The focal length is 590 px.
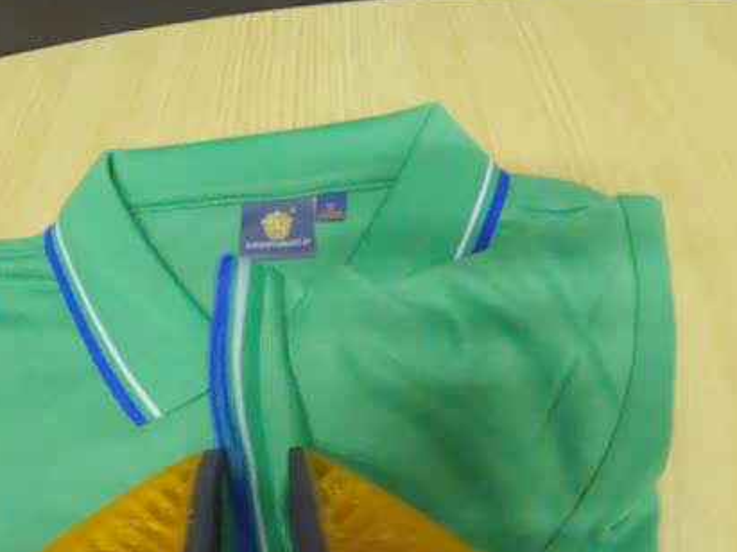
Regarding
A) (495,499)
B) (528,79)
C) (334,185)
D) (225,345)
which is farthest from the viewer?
(528,79)

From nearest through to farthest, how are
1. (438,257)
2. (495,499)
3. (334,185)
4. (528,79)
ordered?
(495,499) < (438,257) < (334,185) < (528,79)

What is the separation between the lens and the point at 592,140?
22.9 centimetres

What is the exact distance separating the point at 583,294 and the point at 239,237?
0.125 m

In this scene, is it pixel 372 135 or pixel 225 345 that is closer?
pixel 225 345

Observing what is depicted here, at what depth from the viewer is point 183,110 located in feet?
0.826

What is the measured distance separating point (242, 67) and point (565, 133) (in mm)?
161

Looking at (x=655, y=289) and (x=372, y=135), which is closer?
(x=655, y=289)

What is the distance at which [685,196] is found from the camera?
211 mm

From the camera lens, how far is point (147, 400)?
17.3 centimetres

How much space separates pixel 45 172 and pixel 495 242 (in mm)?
203

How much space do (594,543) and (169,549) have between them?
116 millimetres

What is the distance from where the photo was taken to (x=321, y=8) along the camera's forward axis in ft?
0.945

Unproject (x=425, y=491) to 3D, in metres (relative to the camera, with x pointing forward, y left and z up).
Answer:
(0.157, -0.019, -0.071)

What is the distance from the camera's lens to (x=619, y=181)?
21.7 cm

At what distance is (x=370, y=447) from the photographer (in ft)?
0.536

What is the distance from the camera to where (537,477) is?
0.154 m

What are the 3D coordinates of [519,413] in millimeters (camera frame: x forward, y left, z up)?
(165, -46, -47)

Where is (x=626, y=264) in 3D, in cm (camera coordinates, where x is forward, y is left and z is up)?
(18.6, -9.0, 0.2)

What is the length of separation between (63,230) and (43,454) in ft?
0.332

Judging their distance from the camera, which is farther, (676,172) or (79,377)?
(676,172)

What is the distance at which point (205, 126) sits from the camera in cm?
24.5

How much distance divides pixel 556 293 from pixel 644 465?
0.230 feet
